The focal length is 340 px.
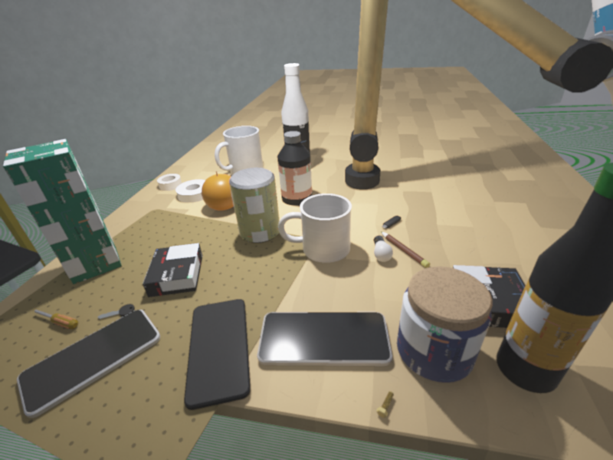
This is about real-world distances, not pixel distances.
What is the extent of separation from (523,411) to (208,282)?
16.17 inches

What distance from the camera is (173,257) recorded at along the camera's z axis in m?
0.514

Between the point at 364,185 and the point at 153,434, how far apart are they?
0.554m

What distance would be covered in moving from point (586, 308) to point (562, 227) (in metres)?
0.372

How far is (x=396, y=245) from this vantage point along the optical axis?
549mm

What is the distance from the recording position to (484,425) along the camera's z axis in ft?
1.055

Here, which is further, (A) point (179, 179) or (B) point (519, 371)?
(A) point (179, 179)

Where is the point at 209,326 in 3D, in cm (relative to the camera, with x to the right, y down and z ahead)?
(-12.1, 12.1, 42.4)

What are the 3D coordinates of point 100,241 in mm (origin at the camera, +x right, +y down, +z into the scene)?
(-309, 17, 509)

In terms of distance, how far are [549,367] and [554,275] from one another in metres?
0.103

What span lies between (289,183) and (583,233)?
1.554 feet

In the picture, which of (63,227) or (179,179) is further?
(179,179)

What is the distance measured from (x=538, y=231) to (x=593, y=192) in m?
0.362

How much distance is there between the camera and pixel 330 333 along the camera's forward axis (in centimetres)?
40.7

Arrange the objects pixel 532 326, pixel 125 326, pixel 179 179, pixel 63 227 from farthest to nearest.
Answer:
pixel 179 179, pixel 63 227, pixel 125 326, pixel 532 326

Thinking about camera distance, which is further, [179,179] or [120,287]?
[179,179]

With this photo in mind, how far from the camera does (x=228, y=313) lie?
442 mm

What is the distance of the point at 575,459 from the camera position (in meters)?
0.295

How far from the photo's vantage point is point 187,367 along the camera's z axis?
38.0 cm

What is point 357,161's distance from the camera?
706 mm

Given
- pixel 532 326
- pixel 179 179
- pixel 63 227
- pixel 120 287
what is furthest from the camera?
pixel 179 179

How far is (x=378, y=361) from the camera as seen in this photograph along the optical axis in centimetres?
37.3

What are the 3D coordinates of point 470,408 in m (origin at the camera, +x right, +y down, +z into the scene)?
(0.163, 0.176, 0.335)
